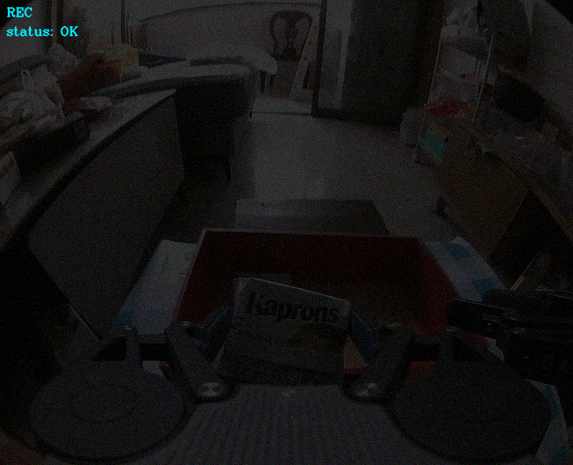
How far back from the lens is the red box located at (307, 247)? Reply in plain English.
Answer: Looking through the camera, the red box located at (307, 247) is about 319 mm away.
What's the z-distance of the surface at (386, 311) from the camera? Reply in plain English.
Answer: The surface at (386, 311) appears at a camera distance of 307 mm.
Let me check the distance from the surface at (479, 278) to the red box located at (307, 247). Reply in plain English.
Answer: In the real scene, the surface at (479, 278) and the red box located at (307, 247) are separated by 302 mm, point to point.
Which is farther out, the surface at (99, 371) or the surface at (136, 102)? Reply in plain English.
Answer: Of the two, the surface at (99, 371) and the surface at (136, 102), the farther is the surface at (136, 102).
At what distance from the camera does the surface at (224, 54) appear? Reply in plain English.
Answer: The camera is separated from the surface at (224, 54) by 904 mm.
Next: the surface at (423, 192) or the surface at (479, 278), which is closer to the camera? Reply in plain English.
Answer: In the depth comparison of the surface at (423, 192) and the surface at (479, 278), the closer one is the surface at (479, 278).
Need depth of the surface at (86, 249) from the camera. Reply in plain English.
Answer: Measured from the camera, the surface at (86, 249) is 337 mm away.
